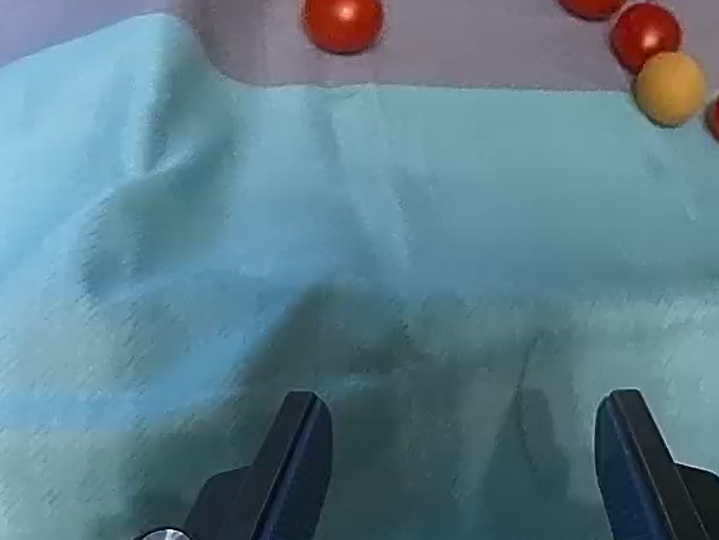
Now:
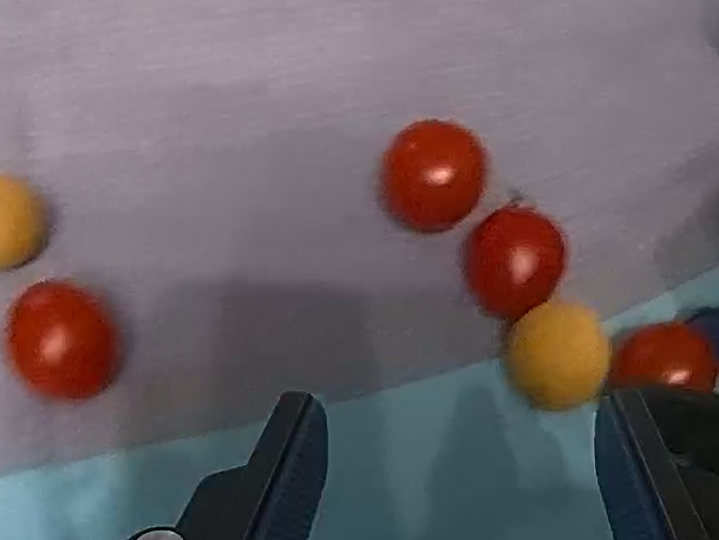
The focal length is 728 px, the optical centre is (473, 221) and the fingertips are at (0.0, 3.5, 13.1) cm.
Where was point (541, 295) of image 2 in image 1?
[662, 52]
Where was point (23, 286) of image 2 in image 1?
out of view
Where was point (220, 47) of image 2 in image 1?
out of view
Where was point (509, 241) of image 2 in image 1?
[642, 22]
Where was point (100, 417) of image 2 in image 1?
[360, 65]
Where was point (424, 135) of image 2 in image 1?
out of view
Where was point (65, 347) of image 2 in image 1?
[352, 14]
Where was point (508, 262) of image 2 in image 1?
[640, 35]
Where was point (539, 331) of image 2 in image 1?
[660, 65]
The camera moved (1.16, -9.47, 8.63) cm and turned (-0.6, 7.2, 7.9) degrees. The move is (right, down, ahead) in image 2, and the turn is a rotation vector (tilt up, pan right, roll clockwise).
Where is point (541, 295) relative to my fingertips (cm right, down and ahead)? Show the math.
Same point in image 1: (662, 52)
Lens distortion: small
Without the rotation = (662, 52) rotated by (0.6, -7.2, -7.9) degrees = (543, 30)
Parallax in y = 30 - 295 = -265 px
Pixels from centre = 30 - 221 = -191 px
Depth = (focal length * move down - pixels from centre * move ahead) / parallax = (728 * (-9.47) - (-191) * 8.63) / (-265) = (-6894.16 - (-1648.33)) / (-265) = -5245.83 / (-265) = 19.8 cm
Right of the camera = (x - centre x) * depth / focal length = (541 - 473) * 19.8 / 728 = 1.8 cm
Down from the camera = (y - centre y) * depth / focal length = (295 - 221) * 19.8 / 728 = 2.0 cm
From the fingertips = (right, down, depth) - fingertips = (1.8, 2.0, 19.8) - (0.0, 3.5, 13.1) = (1.8, -1.5, 6.7) cm
Between the fingers? no
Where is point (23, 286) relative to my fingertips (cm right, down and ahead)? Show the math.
Same point in image 1: out of view, so can't triangulate
Estimated depth: about 16.4 cm
Right of the camera: about -11.8 cm
Down from the camera: about 1.7 cm
From the fingertips = (right, down, depth) - fingertips = (-11.8, 1.7, 16.4) - (0.0, 3.5, 13.1) = (-11.8, -1.8, 3.3) cm
Between the fingers? no
